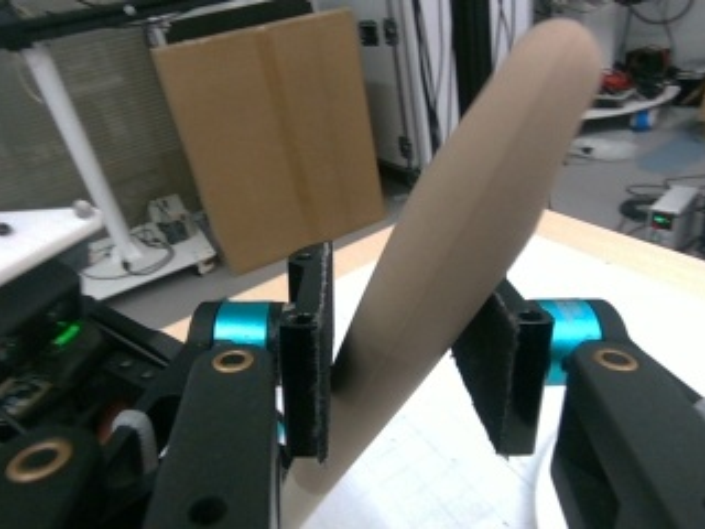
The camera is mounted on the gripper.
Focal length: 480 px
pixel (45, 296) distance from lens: 0.6 feet.
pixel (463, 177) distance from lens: 0.2 feet.
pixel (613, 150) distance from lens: 7.9 feet.
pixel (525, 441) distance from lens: 0.3 feet.
